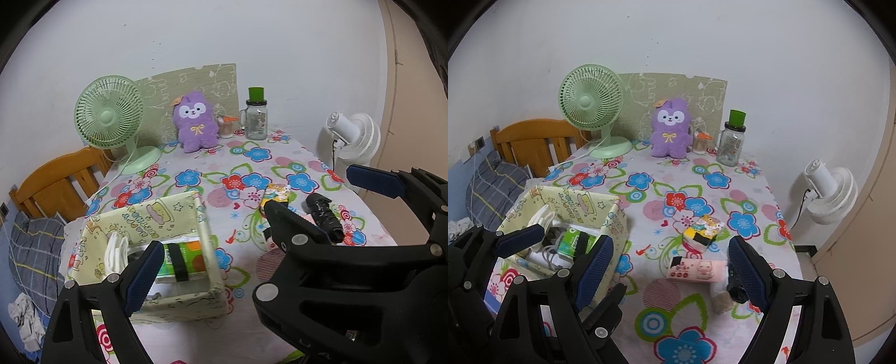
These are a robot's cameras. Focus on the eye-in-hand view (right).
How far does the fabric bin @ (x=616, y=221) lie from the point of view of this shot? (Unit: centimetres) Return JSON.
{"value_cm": 24.5}
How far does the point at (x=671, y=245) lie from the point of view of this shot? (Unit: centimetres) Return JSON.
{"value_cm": 31.0}
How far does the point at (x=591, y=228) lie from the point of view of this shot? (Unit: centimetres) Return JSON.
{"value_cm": 30.1}
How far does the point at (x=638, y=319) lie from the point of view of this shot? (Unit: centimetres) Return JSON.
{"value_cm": 19.7}
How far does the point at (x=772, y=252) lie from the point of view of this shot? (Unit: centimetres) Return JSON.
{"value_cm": 29.5}
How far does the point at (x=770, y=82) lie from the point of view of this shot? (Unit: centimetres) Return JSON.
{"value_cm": 47.7}
